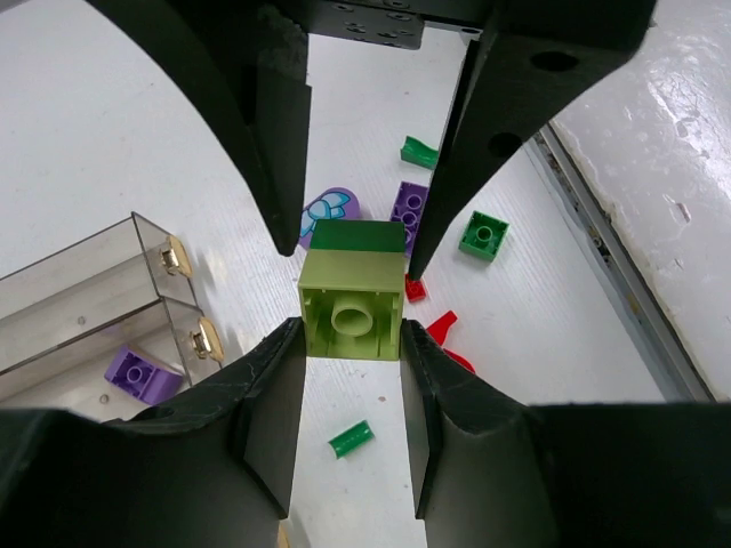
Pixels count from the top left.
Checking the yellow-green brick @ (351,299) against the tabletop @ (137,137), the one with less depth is the yellow-green brick.
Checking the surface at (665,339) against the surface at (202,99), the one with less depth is the surface at (202,99).
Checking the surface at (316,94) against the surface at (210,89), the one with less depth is the surface at (210,89).
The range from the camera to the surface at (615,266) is 37.6 centimeters.
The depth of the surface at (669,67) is 40.5 centimeters.
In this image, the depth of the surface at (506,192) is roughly 39.9 centimeters.
